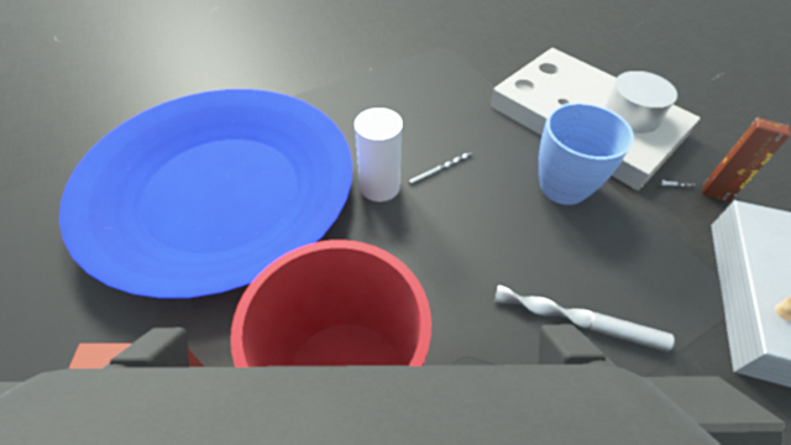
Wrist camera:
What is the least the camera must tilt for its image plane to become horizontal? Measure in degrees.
38 deg
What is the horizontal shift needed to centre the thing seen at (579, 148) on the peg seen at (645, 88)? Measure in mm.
85 millimeters
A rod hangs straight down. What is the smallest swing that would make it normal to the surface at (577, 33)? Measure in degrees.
0 deg
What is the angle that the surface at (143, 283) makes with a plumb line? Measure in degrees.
65 deg
